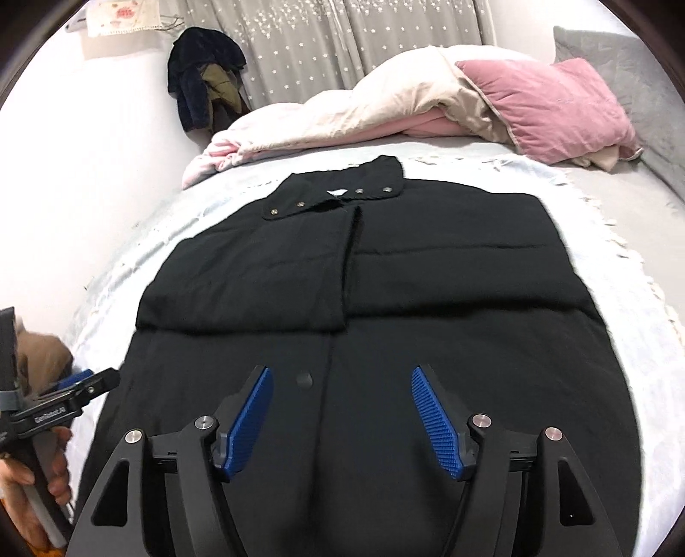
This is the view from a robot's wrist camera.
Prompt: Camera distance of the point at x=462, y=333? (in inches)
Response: 8.8 inches

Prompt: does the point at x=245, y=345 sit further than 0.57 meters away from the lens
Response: no

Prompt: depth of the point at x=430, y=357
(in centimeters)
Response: 21.7 centimeters

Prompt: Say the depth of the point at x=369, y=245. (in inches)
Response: 12.3 inches

